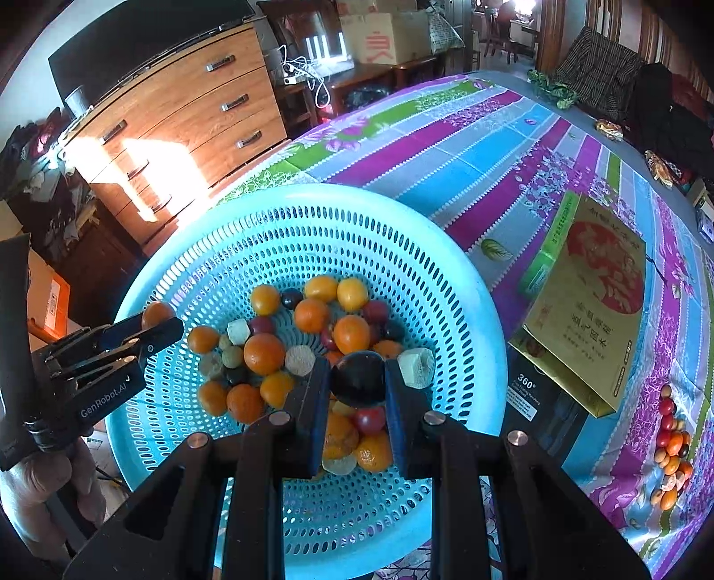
The distance between the lens and the blue basket located at (469, 312) is 20cm.
The picture puts the dark plum located at (357, 378) at a depth of 11cm.
Between pixel (359, 466) and pixel (549, 194), the one lying at greater depth is pixel (549, 194).
